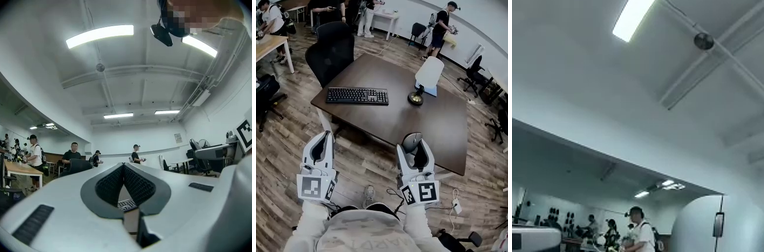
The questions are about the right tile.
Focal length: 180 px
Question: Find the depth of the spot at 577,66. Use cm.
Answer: 305.3 centimetres

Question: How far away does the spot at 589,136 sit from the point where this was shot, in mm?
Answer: 2666 millimetres

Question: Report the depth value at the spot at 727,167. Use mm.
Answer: 3408 millimetres

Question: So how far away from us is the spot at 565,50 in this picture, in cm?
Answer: 308.1 centimetres

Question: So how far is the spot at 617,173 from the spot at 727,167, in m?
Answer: 4.227 metres

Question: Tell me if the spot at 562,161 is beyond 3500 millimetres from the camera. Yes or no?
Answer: Yes

